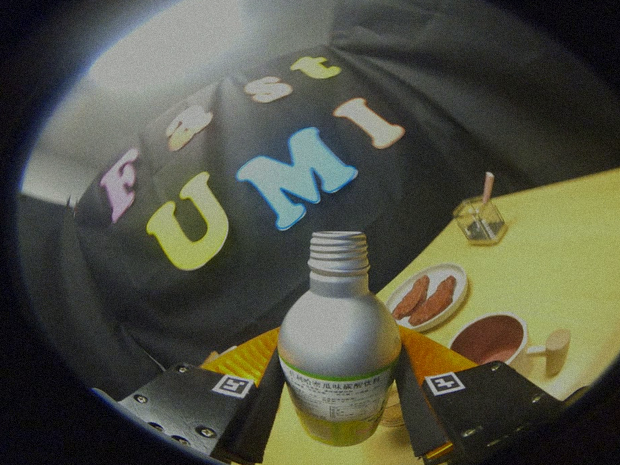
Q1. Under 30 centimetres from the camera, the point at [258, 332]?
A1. No.

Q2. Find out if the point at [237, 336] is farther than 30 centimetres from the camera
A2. Yes.

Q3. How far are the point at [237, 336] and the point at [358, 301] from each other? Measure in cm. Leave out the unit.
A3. 70.1

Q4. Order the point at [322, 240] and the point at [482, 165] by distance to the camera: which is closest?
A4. point at [322, 240]

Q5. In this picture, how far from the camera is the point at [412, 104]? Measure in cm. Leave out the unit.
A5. 79.4

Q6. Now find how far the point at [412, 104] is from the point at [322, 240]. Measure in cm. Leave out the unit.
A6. 108.6

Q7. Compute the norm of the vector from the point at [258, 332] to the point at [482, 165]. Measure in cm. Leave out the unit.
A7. 114.6

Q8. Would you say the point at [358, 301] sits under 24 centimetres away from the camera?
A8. Yes.

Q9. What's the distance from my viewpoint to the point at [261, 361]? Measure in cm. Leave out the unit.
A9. 9.4

